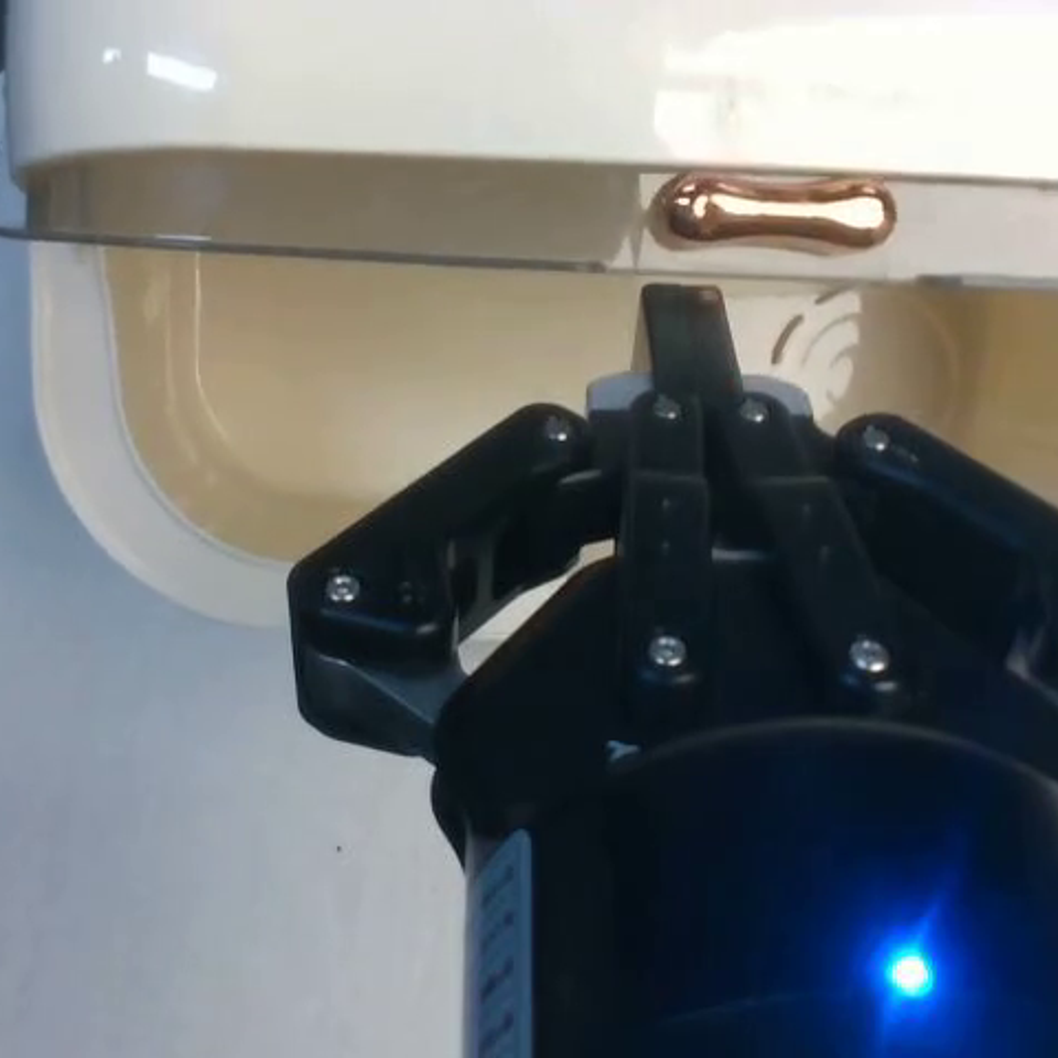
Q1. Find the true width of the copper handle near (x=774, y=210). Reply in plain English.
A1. About 0.5in.

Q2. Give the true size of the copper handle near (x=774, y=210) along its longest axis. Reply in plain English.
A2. It measures roughly 1.8in.

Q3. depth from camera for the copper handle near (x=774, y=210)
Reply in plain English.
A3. About 10.0in from the camera.

